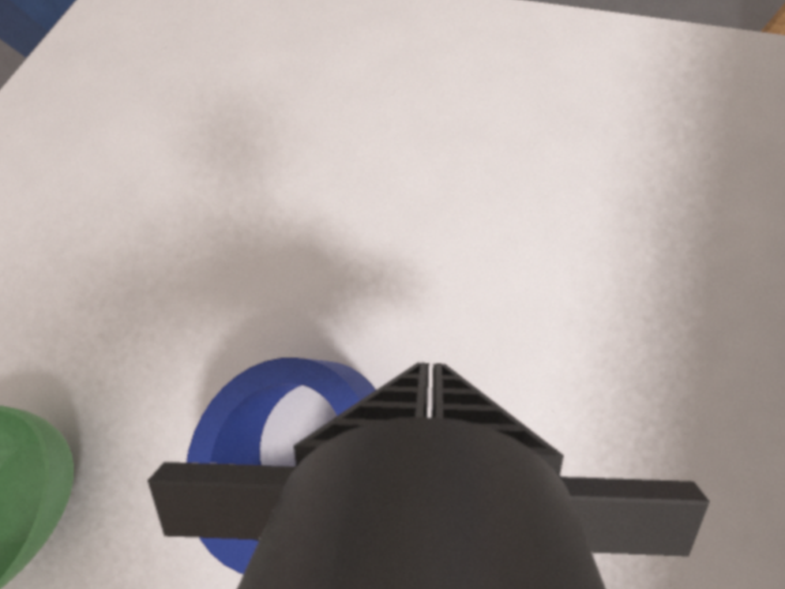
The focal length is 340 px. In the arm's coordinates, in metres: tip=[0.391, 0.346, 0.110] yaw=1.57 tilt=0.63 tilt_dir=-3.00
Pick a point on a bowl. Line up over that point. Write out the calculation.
Bowl: pixel (27, 487)
Spot straight below the gripper: (447, 379)
Offset right in the image ≈ -0.286 m
Offset up in the image ≈ -0.081 m
Image right, in the arm's axes = (cos(yaw), sin(yaw)) = (cos(1.57), sin(1.57)) = (0.001, 1.000)
Image up, in the arm's axes = (-sin(yaw), cos(yaw)) = (-1.000, 0.001)
Move = offset right × image right + offset up × image up = -0.286 × (0.001, 1.000) + (-0.081) × (-1.000, 0.001) = (0.081, -0.286) m
New position = tip + move = (0.391, 0.346) + (0.081, -0.286) = (0.472, 0.060) m
Distance to move = √(0.081² + (-0.286)²) = 0.297 m
Lined up before the move (within 0.02 m)? 0.297 ≥ 0.02, so no
